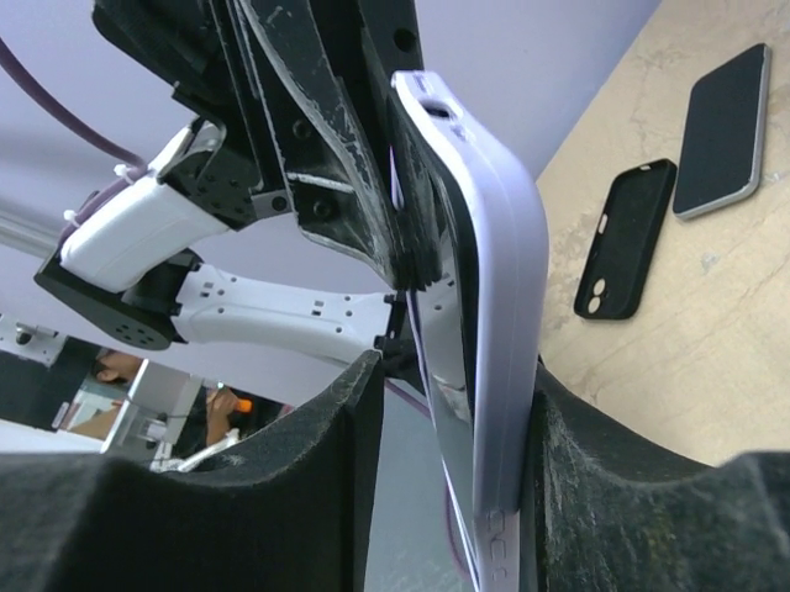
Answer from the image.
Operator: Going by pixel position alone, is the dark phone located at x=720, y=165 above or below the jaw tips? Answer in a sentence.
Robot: In the picture, the dark phone located at x=720, y=165 is above the jaw tips.
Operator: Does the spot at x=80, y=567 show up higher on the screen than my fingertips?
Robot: No.
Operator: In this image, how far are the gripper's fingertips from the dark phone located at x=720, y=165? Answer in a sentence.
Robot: Right now, the dark phone located at x=720, y=165 is 353 millimeters from the gripper tips.
